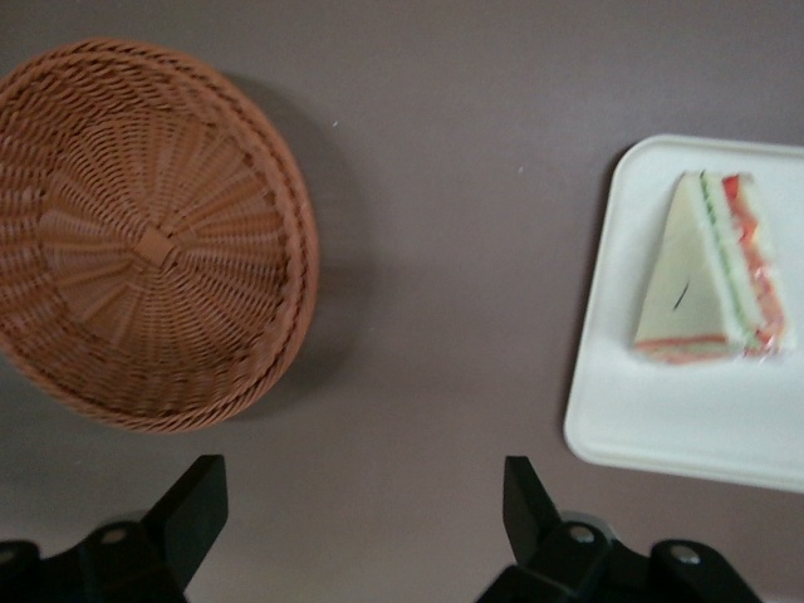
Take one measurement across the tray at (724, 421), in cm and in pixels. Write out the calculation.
Physical size: about 27.3 cm
Edges: (682, 473), (714, 140)
Size in pixels = sqrt((714 - 682)^2 + (473 - 140)^2) = 335 px
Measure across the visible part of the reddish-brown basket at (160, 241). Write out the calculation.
Physical size: about 28.6 cm
Edges: (158, 48), (158, 430)
Size in pixels = 430 - 48 = 382 px
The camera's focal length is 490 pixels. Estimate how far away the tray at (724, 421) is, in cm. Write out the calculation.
Depth = focal length * physical size / size in pixels = 490 * 27.3 / 335 = 39.9 cm
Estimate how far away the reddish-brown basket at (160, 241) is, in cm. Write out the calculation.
Depth = focal length * physical size / size in pixels = 490 * 28.6 / 382 = 36.7 cm
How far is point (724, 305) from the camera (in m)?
0.307
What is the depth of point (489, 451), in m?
0.434
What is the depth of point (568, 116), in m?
0.366
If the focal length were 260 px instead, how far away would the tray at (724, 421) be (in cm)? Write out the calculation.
Depth = focal length * physical size / size in pixels = 260 * 27.3 / 335 = 21.2 cm
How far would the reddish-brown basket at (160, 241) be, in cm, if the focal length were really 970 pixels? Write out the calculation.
Depth = focal length * physical size / size in pixels = 970 * 28.6 / 382 = 72.6 cm
